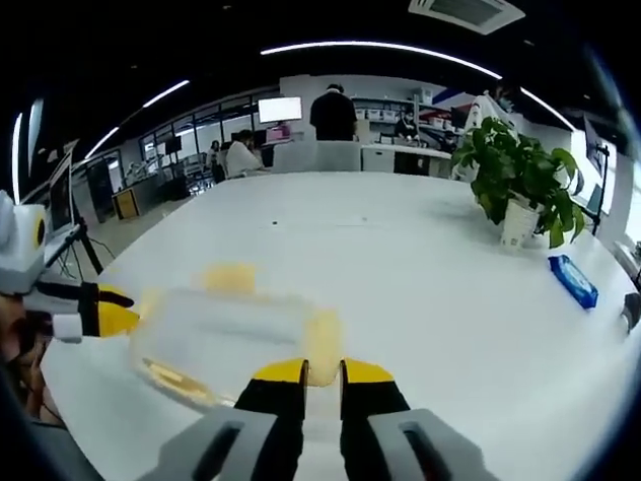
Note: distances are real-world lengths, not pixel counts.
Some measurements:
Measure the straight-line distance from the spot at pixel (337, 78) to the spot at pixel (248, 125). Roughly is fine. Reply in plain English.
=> Approximately 2273 millimeters.
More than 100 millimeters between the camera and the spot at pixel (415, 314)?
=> Yes.
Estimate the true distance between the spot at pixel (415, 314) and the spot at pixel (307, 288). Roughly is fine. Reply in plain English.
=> Approximately 150 millimeters.
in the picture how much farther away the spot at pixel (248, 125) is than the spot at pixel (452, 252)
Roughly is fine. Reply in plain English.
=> Close to 3987 millimeters.
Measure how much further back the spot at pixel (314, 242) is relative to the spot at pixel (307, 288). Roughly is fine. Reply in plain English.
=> 108 millimeters more distance.
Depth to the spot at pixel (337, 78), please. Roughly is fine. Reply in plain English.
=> That's 3651 millimeters.
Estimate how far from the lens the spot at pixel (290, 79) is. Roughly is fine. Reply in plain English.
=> I'd estimate 3746 millimeters.
